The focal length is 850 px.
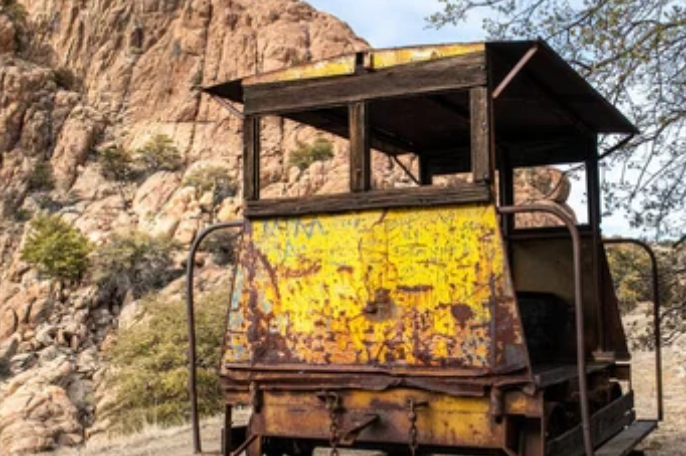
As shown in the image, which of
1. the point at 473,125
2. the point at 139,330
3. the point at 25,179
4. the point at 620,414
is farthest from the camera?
the point at 25,179

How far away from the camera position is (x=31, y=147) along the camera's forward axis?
187 ft

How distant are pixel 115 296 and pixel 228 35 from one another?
26.0 meters

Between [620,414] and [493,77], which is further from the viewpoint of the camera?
[620,414]

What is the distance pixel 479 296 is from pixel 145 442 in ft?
27.1

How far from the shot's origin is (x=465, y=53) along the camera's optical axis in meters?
5.13

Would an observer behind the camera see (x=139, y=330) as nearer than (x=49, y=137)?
Yes

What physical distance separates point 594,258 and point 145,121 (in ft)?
183

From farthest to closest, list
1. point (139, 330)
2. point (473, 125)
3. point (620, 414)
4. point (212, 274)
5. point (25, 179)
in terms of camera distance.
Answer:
point (25, 179), point (212, 274), point (139, 330), point (620, 414), point (473, 125)

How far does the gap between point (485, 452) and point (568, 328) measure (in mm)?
2413

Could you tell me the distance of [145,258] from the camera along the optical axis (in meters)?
44.8

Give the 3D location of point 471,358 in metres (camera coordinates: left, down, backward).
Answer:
(-0.75, 0.76, -4.85)

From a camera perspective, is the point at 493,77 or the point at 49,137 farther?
the point at 49,137

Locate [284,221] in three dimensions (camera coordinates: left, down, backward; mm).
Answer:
(379, -38, -5652)

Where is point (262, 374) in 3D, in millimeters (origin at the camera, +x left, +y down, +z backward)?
(515, 952, -5530)

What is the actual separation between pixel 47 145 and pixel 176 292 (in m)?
23.2

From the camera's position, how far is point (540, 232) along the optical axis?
24.7 feet

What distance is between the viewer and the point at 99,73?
63.1m

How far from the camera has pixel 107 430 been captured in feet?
84.9

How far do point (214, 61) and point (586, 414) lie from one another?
60.1 meters

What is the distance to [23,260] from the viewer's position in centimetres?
4673

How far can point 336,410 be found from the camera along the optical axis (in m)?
5.25

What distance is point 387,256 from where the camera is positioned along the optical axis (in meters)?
5.23
